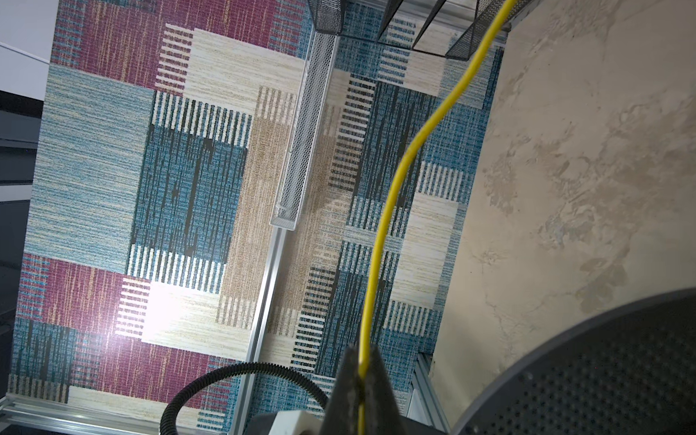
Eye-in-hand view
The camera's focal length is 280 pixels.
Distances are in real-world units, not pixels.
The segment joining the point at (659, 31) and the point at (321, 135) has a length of 52.9 centimeters.
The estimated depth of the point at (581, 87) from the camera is 32.4 centimeters.
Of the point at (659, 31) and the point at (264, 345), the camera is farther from the point at (264, 345).
